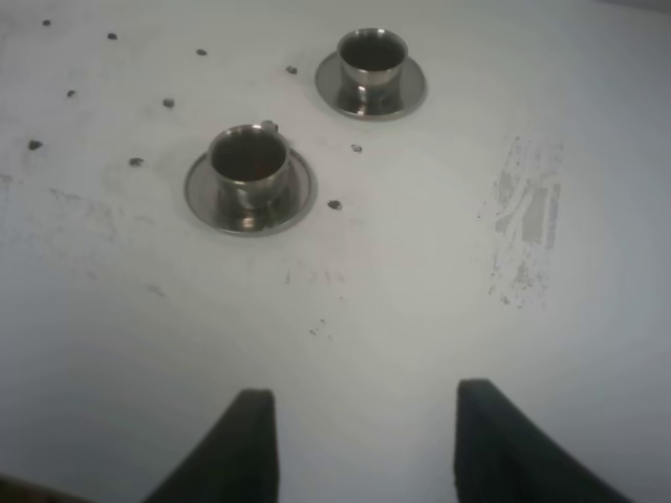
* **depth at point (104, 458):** 36 centimeters
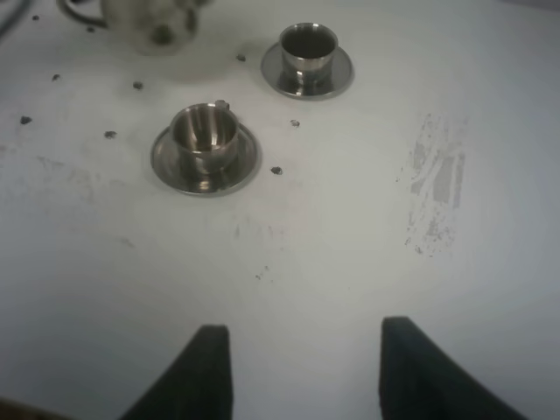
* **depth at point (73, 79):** 54 centimeters
